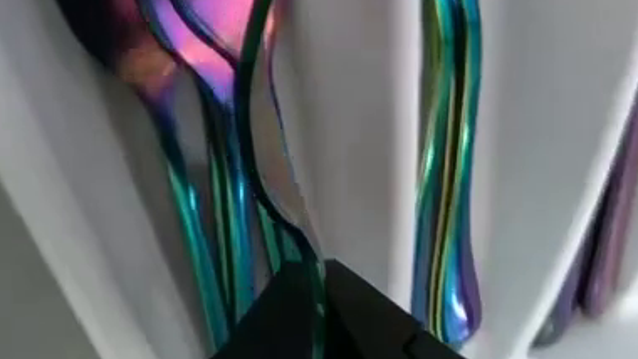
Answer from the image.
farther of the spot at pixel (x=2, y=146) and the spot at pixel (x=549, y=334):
The spot at pixel (x=549, y=334).
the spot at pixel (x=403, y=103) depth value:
4.9 inches.
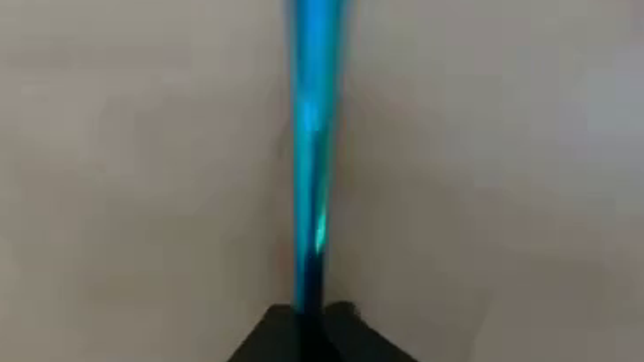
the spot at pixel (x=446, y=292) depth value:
4.3 inches.
